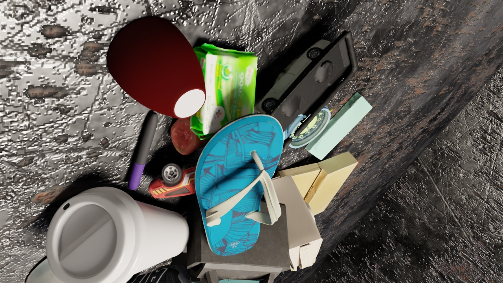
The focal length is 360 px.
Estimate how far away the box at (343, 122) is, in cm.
92.3
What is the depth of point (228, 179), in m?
0.477
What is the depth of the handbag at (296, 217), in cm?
86.0
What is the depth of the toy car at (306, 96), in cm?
57.3
